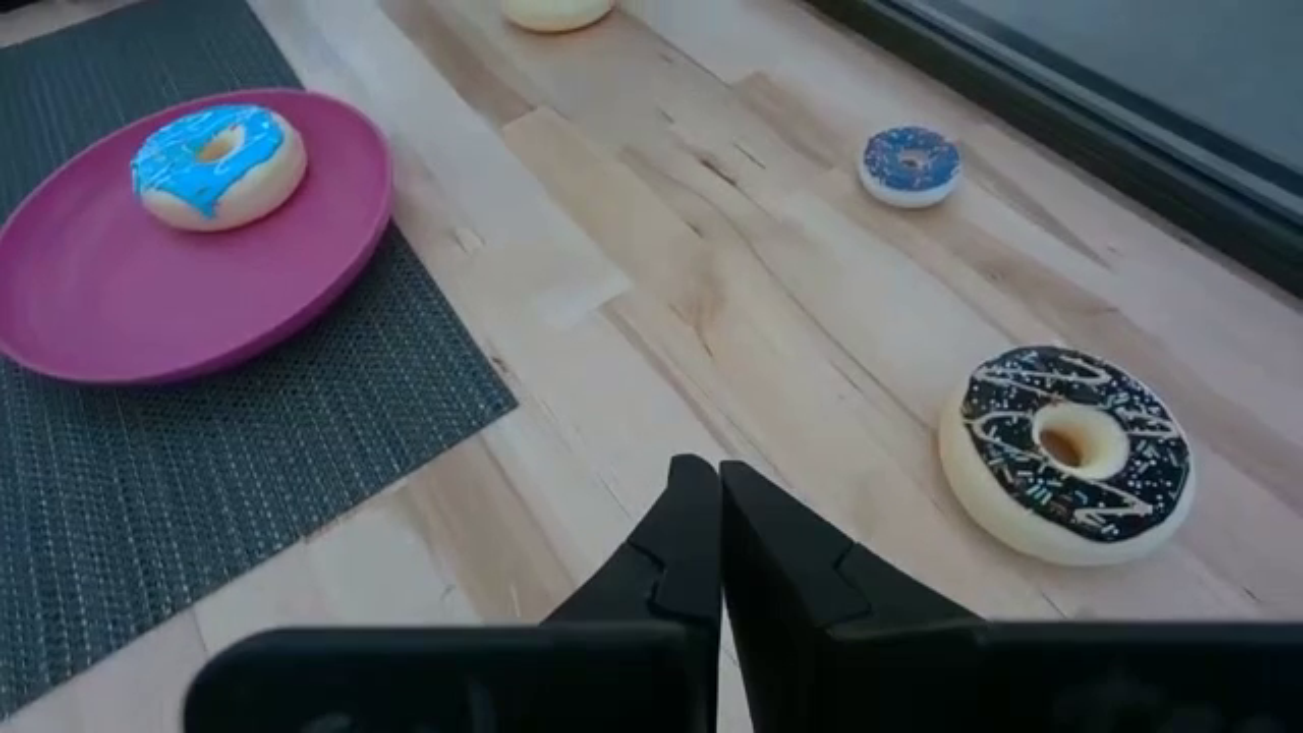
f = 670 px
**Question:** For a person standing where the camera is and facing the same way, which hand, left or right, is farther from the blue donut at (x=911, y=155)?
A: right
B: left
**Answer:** B

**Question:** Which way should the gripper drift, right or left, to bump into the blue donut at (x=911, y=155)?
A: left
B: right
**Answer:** B

